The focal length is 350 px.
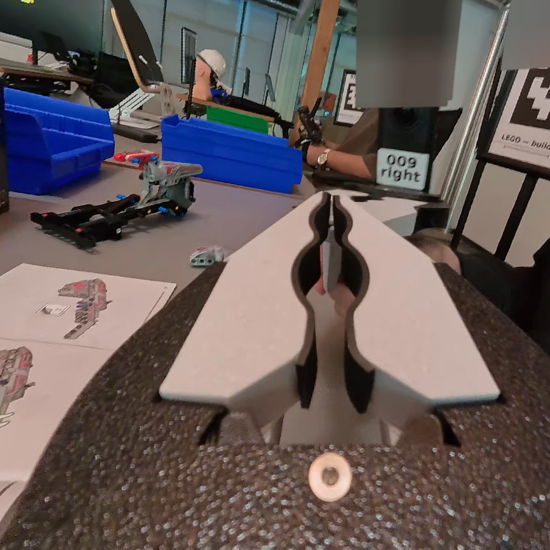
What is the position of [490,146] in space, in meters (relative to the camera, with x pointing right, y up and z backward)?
(0.482, 0.286, -0.690)

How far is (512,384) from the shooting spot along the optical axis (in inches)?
2.47

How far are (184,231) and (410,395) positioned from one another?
445 millimetres

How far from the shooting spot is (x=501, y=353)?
6.8cm

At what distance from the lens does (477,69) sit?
3.367 metres

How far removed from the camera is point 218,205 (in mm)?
604

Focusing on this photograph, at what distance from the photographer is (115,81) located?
381.1 cm

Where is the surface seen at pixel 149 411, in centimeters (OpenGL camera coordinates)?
(-2.1, -2.3, -7.0)

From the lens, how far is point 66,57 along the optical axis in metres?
3.897

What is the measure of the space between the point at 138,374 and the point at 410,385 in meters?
0.052

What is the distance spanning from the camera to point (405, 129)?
0.803 ft

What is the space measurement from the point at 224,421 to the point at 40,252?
37.2 centimetres

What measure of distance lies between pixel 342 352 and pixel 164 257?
0.220 metres

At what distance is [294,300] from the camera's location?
8.6 centimetres
